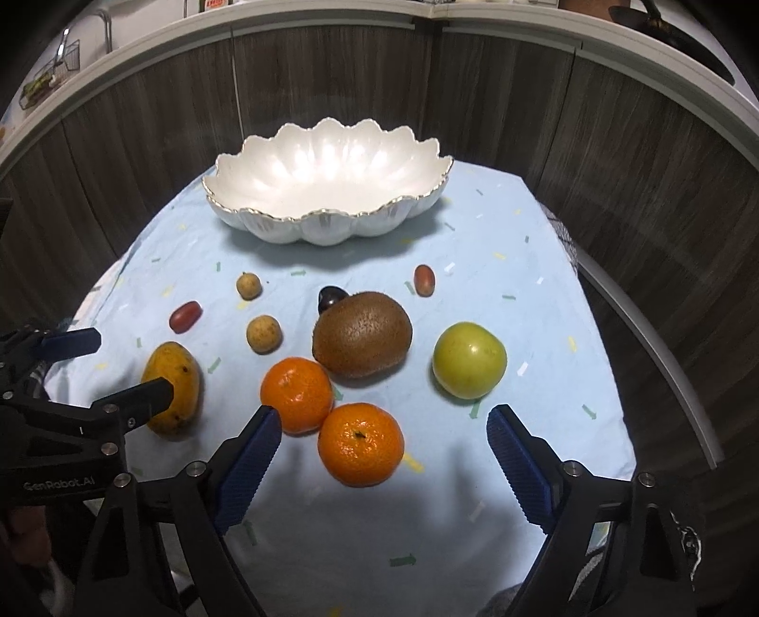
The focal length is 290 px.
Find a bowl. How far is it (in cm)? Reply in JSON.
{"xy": [322, 185], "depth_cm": 34.7}
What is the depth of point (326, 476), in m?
0.153
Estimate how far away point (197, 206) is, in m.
0.324
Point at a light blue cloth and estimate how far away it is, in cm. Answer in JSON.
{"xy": [317, 547], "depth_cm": 12.6}
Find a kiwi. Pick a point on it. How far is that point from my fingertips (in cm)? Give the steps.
Where the fingertips would meet: at (386, 406), depth: about 12.9 cm
Kiwi: at (362, 337), depth: about 16.5 cm
Forward = object depth - fingertip depth = 16.5 - 12.9 = 3.6 cm
Right of the fingertips: about -1.3 cm
Down from the fingertips: about -3.0 cm
Straight-line distance = sqrt(forward^2 + right^2 + down^2) = sqrt(3.6^2 + (-1.3)^2 + (-3.0)^2) = 4.9 cm
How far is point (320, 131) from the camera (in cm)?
36.0
